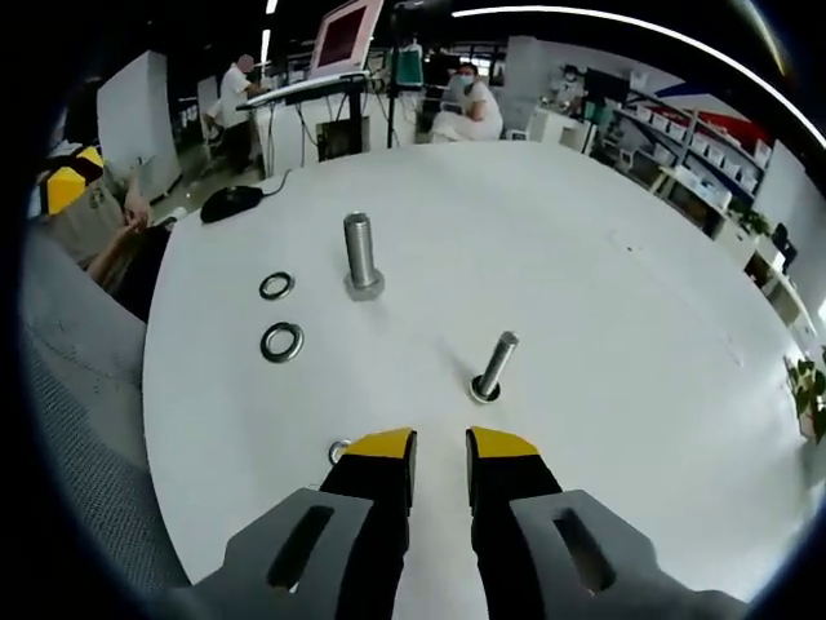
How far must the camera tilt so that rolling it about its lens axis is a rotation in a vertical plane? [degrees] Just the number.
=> 49
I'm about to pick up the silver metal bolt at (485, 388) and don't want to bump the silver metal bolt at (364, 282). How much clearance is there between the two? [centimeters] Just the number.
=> 10
